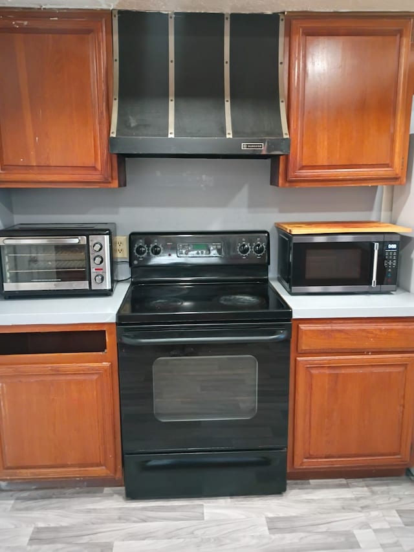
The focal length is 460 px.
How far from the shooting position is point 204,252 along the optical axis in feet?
7.95

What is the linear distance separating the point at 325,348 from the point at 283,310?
269 mm

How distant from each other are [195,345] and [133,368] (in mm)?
281

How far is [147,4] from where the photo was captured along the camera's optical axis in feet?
6.30

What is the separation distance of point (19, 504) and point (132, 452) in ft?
1.90

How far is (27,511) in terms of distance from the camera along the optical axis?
2.02 meters

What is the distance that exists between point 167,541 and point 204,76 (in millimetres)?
1993

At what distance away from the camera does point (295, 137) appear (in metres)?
2.13

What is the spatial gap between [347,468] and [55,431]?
1362 millimetres

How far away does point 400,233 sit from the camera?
87.1 inches

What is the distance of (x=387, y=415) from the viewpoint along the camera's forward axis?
2092mm

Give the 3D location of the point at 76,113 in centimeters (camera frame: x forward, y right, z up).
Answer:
(206, -59, 73)

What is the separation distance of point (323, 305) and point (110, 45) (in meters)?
1.48

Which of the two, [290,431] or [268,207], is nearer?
[290,431]

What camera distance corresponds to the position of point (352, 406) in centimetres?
207

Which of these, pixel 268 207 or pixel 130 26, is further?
pixel 268 207

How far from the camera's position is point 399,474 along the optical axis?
88.2 inches

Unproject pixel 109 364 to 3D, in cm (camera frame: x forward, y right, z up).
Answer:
(197, -42, -38)

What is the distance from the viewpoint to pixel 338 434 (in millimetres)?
2102

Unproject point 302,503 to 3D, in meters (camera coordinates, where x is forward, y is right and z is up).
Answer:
(2.07, 0.43, -1.03)
